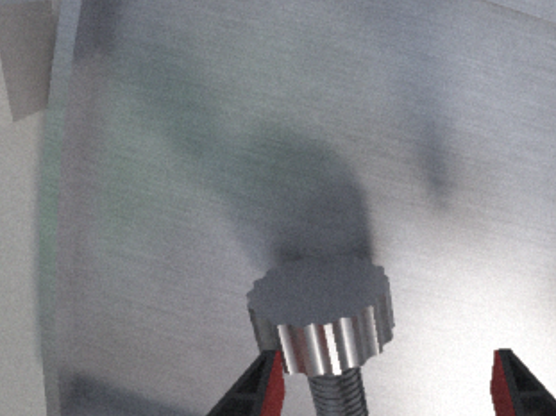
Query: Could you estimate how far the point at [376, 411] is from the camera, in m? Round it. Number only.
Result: 0.24
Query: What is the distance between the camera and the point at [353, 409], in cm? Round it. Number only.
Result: 20
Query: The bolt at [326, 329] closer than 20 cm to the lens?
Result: yes
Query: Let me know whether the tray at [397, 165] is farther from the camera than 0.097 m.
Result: yes
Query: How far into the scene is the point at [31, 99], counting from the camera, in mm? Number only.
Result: 182
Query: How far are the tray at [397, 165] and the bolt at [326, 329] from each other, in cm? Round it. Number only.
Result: 6
